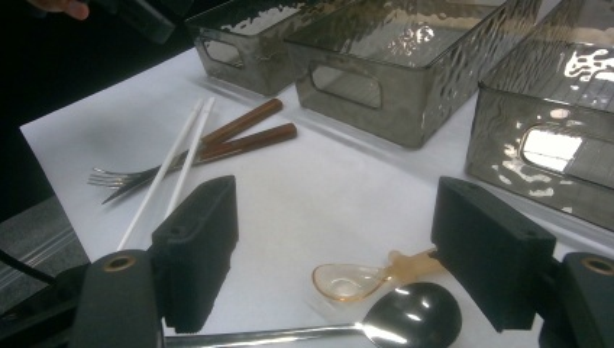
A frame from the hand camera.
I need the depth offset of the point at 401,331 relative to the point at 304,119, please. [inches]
-7.1 in
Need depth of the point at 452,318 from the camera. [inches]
6.0 in
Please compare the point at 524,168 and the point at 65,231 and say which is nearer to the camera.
the point at 524,168
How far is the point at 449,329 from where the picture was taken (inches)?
5.9 in
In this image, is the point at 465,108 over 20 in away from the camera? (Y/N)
N
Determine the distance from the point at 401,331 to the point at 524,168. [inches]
5.2 in
